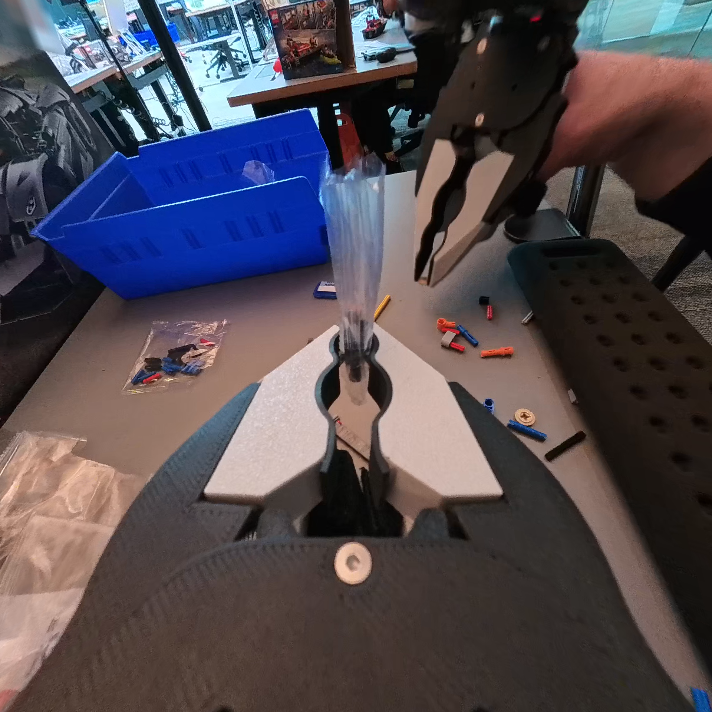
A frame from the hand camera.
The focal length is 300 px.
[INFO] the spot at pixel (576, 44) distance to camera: 108.6 inches.
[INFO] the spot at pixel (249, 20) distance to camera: 159.1 inches.
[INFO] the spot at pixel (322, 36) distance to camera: 43.1 inches.
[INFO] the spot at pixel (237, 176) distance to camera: 17.4 inches.
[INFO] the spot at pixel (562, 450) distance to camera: 7.6 inches.
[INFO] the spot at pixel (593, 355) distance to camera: 8.2 inches.
